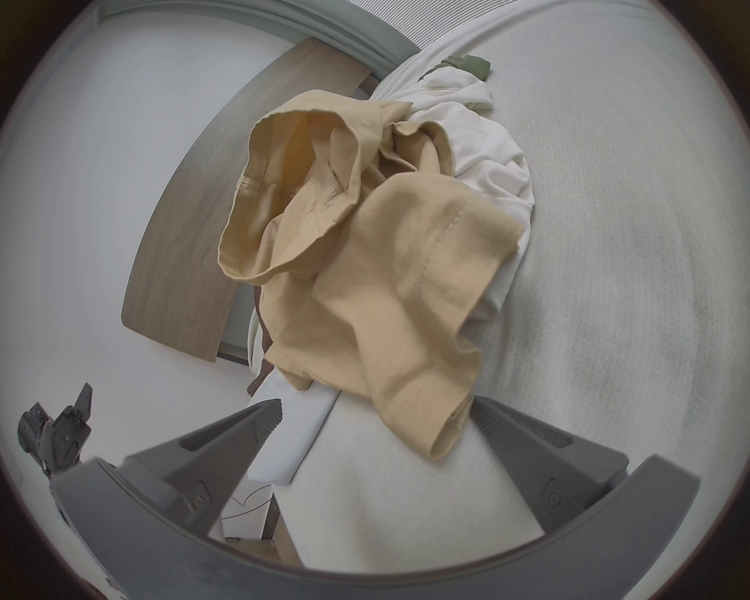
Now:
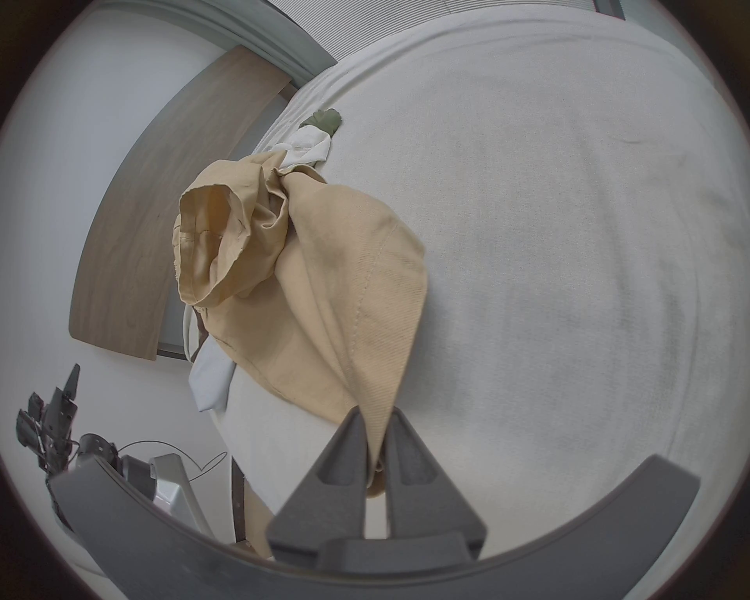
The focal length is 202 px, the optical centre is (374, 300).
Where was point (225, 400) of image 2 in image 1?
[290, 477]
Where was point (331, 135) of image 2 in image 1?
[482, 80]
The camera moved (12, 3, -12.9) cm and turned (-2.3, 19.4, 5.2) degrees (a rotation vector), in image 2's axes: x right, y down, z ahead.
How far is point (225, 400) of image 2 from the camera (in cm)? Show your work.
Same point in image 1: (290, 477)
Lens distortion: too large to triangulate
Depth: about 26.4 cm
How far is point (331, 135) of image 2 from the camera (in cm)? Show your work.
Same point in image 1: (482, 80)
Lens distortion: too large to triangulate
Depth: about 28.1 cm
